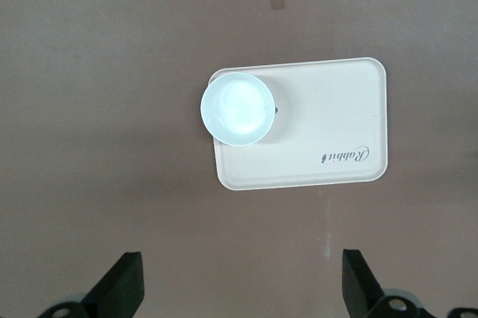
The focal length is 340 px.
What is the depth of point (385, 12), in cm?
56.1
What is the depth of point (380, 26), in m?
0.565
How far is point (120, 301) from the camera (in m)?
0.127
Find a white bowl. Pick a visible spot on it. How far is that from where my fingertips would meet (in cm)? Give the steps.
Where the fingertips would meet: pixel (244, 257), depth ≈ 16.4 cm
White bowl: pixel (237, 102), depth ≈ 57.4 cm
Ahead = object depth − fingertip depth = 57.4 − 16.4 = 41.0 cm
Right of the fingertips ≈ -3.8 cm
Down from the fingertips ≈ -10.9 cm
Straight-line distance = √(ahead² + right² + down²) = √(41.0² + (-3.8)² + (-10.9)²) = 42.6 cm
